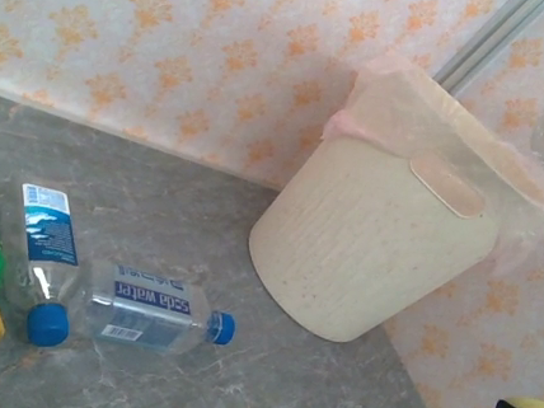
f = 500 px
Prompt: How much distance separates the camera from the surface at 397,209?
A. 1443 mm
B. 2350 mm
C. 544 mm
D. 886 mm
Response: C. 544 mm

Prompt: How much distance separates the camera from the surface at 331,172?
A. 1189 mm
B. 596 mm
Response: B. 596 mm

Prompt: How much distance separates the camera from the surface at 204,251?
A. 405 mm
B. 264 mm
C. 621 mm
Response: C. 621 mm

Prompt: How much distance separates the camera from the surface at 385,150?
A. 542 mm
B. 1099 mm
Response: A. 542 mm

